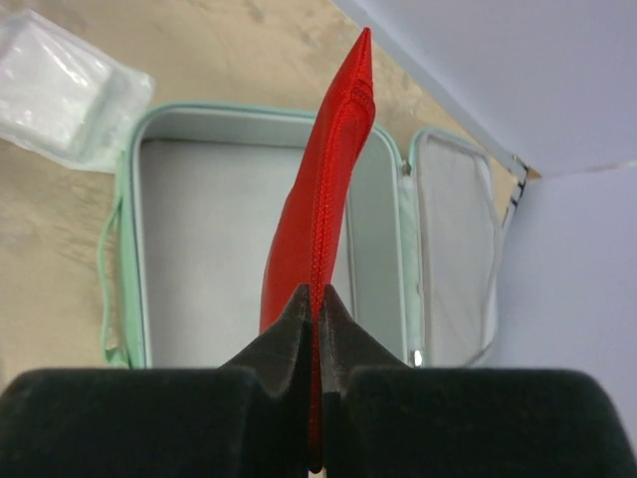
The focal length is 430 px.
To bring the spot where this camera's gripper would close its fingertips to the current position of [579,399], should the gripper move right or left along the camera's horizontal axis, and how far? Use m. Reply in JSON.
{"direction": "right", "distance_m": 0.021}

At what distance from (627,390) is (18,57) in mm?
593

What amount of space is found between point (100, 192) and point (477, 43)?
0.41 meters

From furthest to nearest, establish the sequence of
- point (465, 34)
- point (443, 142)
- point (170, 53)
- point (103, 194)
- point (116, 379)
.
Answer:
point (465, 34), point (443, 142), point (170, 53), point (103, 194), point (116, 379)

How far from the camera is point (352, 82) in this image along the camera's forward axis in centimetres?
14.5

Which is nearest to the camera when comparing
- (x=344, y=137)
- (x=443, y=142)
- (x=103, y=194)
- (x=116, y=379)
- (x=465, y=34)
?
(x=116, y=379)

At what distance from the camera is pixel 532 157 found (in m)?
0.61

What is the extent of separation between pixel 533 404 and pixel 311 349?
0.06 m

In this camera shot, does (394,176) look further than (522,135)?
No

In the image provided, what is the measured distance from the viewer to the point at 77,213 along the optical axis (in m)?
0.33

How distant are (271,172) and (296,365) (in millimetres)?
339

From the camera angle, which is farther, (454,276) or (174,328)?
(454,276)

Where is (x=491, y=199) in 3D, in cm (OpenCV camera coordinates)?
(20.9, -4.8, 52.4)

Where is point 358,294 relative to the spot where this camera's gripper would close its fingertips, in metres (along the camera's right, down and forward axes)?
(0.042, 0.038, 0.286)

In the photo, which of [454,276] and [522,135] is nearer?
[454,276]

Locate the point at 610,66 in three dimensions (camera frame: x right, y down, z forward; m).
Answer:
(0.296, -0.175, 0.436)

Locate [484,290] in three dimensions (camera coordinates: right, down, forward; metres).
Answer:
(0.197, 0.061, 0.511)

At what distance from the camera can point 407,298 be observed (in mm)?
385

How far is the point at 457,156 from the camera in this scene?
45.6cm

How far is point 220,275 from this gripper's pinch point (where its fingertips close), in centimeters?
24.6

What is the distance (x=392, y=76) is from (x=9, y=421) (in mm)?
513

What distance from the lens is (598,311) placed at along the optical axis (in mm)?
478

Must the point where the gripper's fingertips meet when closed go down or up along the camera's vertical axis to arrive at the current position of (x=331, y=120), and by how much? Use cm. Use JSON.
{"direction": "up", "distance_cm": 5.6}

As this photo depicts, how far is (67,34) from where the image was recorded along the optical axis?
32.2 cm

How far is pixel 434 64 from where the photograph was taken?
0.52 m

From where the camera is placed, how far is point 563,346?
1.604ft

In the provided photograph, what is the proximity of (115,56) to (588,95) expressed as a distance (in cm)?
48.0
